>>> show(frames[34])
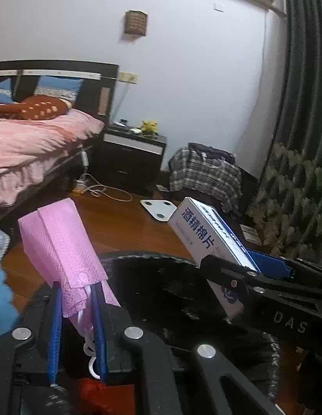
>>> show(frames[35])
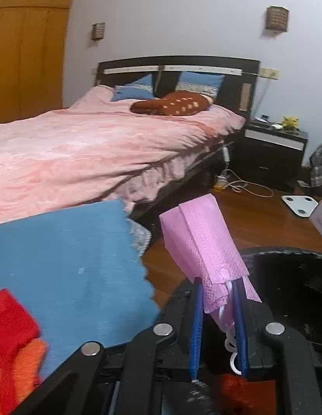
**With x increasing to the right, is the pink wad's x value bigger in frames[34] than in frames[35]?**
no

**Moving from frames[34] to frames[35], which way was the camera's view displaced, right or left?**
left

